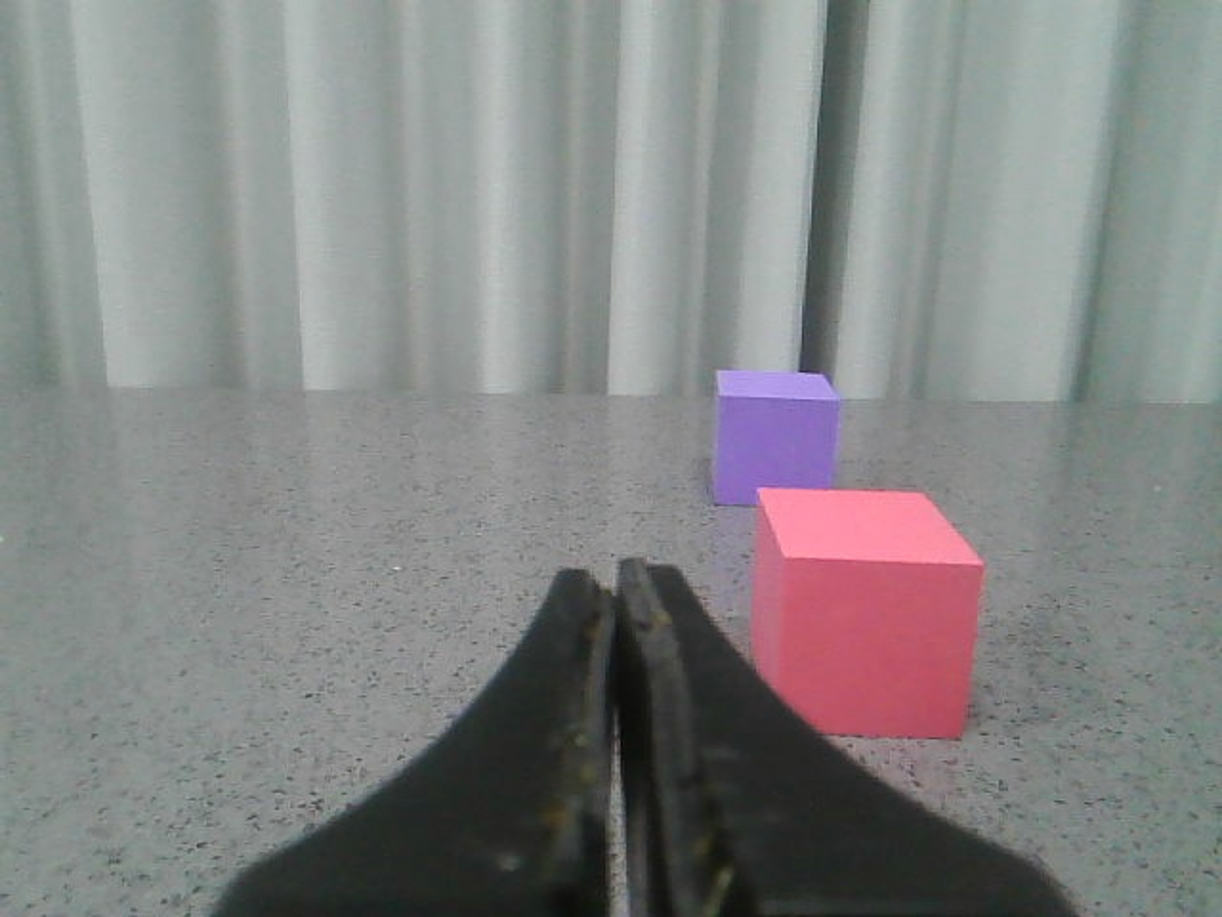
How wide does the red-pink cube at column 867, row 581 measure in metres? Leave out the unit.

0.075

